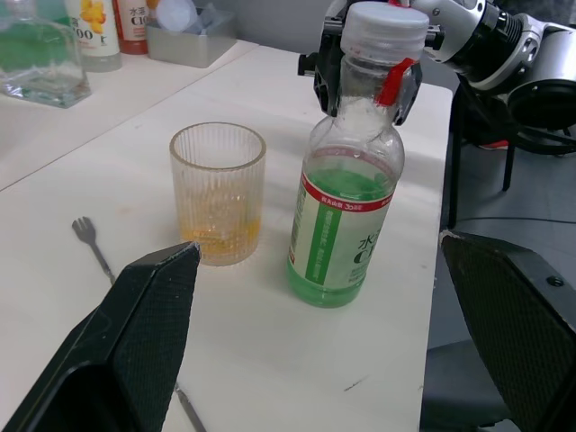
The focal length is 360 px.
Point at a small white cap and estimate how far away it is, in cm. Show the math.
Pixel: (382, 31)
Opposite edges: (345, 24), (424, 42)
Span in the image = √((424 - 345)² + (42 - 24)²) = 81 px
Actual span ≈ 3.8 cm
Distance = focal length · actual span / span in the image = 360 · 3.8 / 81 = 16.9 cm
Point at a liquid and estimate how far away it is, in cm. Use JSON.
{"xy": [348, 184], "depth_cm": 20.5}
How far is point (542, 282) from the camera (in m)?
0.067
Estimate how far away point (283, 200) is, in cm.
35.9
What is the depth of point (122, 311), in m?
0.063
